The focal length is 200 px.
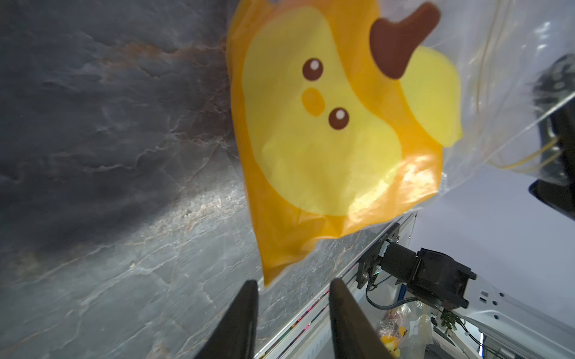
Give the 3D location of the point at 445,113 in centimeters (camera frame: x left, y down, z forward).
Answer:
(-6.1, -2.3, 7.9)

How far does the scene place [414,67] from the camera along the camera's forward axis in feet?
0.238

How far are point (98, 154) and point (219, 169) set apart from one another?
5.7 cm

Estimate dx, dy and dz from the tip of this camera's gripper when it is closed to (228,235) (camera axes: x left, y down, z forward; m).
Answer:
(0.045, -0.010, 0.053)

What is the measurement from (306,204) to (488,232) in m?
0.734

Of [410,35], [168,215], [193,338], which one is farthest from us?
[193,338]

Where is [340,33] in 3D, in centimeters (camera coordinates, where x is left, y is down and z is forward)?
(-1.8, -4.8, 7.2)

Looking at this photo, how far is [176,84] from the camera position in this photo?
0.102 m

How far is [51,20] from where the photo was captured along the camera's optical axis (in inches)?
2.79

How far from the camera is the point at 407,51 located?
0.234 ft

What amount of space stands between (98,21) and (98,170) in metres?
0.056

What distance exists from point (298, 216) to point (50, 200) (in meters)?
0.100

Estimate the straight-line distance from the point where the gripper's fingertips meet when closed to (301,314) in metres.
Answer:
0.207

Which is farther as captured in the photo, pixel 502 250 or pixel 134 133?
pixel 502 250

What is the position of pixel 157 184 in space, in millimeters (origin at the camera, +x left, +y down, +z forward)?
(70, 4, 107)

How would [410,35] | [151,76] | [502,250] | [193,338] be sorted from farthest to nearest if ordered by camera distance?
[502,250] > [193,338] > [151,76] > [410,35]

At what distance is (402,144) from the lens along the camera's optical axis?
0.258 ft

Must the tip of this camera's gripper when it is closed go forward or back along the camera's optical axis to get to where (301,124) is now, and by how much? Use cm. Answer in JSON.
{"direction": "back", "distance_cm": 1.8}

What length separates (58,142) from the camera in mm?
79

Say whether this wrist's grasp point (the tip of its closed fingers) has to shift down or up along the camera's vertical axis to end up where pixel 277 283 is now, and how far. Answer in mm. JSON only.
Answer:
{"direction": "down", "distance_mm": 52}

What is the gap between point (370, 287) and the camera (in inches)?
17.52

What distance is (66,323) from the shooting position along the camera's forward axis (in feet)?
0.312

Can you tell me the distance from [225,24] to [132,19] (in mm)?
43

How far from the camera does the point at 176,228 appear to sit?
0.395ft

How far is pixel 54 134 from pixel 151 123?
33 millimetres

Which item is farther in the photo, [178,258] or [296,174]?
[178,258]

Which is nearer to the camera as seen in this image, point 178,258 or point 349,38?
point 349,38
